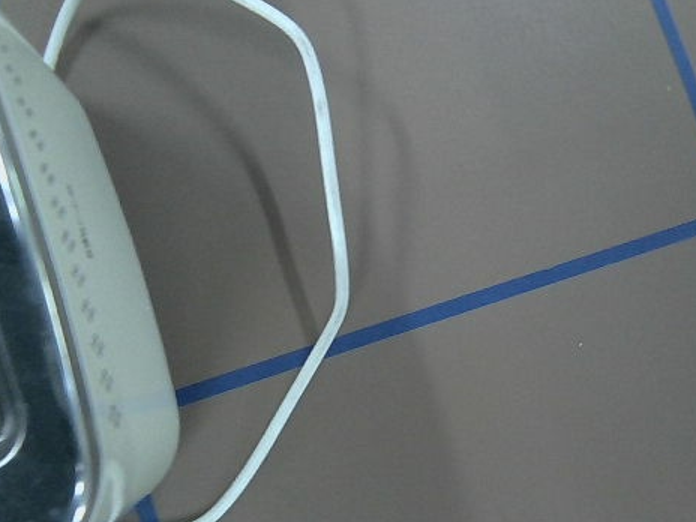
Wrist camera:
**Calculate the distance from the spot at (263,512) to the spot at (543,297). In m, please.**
~0.206 metres.

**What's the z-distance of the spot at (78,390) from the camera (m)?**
~0.224 metres.

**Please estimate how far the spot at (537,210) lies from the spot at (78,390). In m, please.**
~0.293 metres.

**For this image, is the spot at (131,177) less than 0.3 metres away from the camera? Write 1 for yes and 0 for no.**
0

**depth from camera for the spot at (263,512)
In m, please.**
~0.389 metres.

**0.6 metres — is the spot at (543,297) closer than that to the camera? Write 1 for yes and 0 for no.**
1

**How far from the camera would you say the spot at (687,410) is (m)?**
~0.412 metres.

